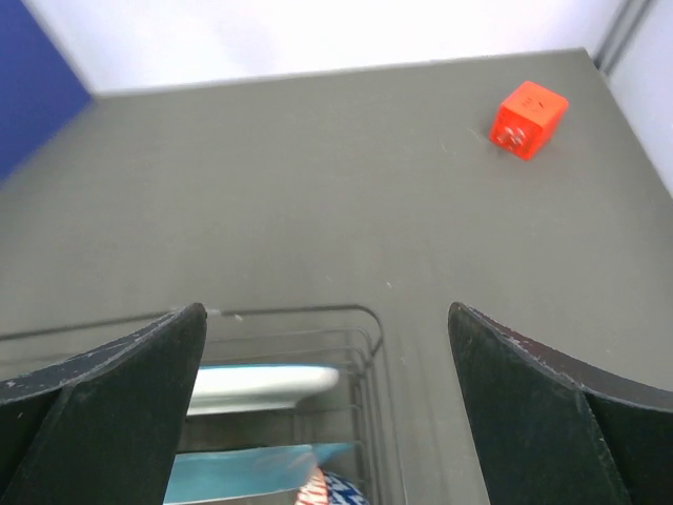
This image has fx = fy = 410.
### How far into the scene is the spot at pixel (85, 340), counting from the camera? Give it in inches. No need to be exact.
18

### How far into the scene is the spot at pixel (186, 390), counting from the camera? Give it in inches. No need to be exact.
5

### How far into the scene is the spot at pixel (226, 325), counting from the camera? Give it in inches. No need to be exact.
17

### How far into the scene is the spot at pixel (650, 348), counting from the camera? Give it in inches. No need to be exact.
16

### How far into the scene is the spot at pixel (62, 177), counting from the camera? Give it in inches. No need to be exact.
22

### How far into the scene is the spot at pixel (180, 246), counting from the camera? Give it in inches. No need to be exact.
20

